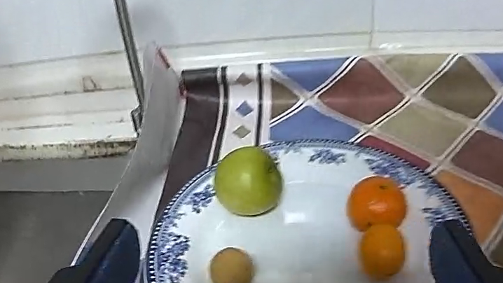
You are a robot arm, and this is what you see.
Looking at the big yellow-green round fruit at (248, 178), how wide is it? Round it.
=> Best guess: 5 cm.
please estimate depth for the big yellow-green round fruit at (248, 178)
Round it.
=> About 29 cm.
